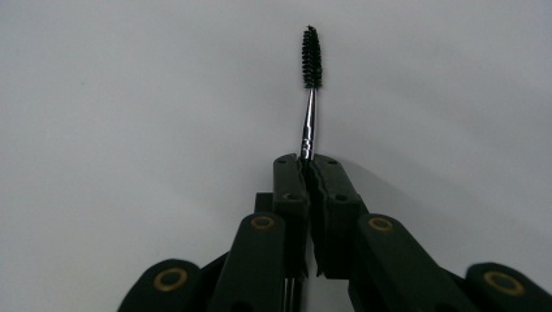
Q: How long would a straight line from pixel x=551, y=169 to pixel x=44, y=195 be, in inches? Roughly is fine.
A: Somewhere around 8 in.
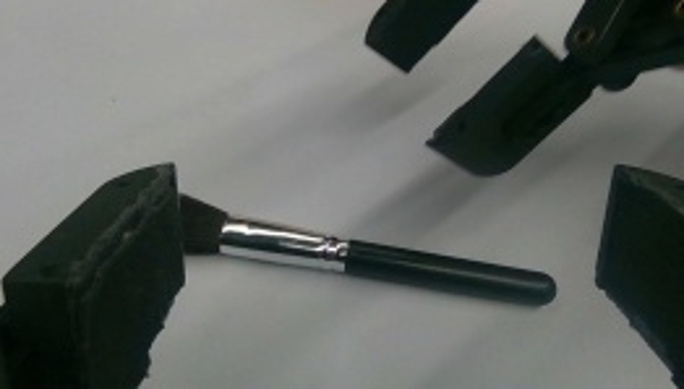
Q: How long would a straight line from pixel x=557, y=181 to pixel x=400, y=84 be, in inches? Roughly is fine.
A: Somewhere around 3 in.
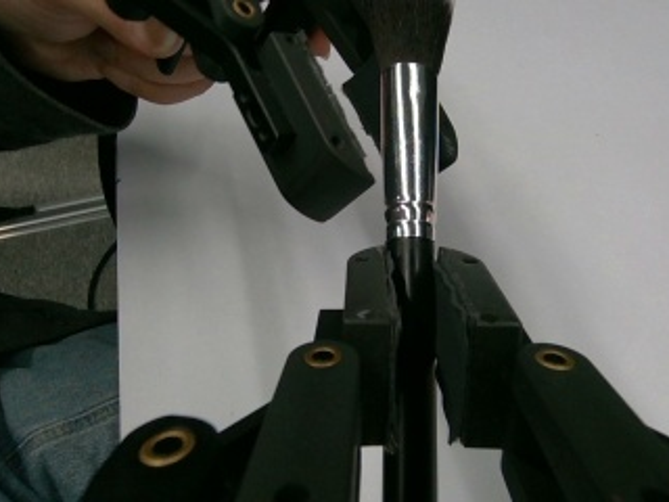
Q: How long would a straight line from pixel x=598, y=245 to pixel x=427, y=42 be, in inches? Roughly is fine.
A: Somewhere around 7 in.
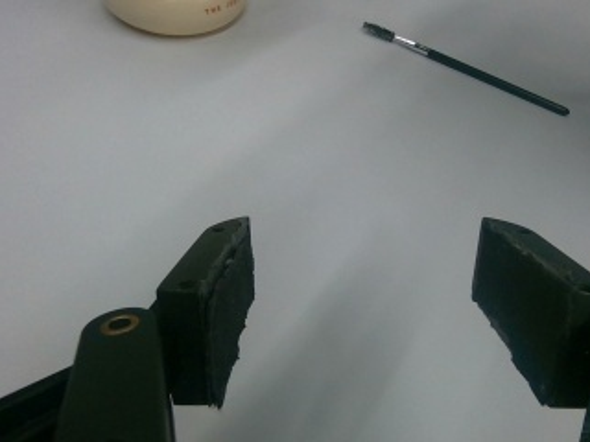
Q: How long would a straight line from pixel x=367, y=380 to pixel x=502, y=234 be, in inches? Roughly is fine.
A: Somewhere around 4 in.
